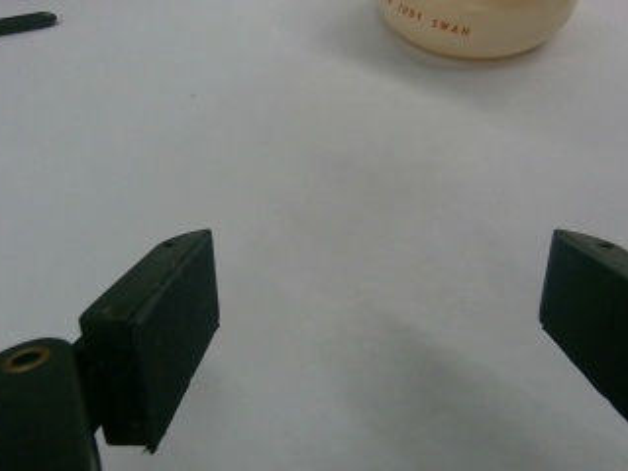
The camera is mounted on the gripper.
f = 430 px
The image puts pixel (x=519, y=20) at a depth of 0.187 m.
Pixel (x=205, y=428) sits 0.127 m from the camera.
Pixel (x=236, y=167) has a depth from the camera of 0.182 m.
Comparing pixel (x=442, y=348) with pixel (x=42, y=157), the object at greater depth is pixel (x=42, y=157).
The distance from the camera to pixel (x=593, y=161) is 0.172 m.
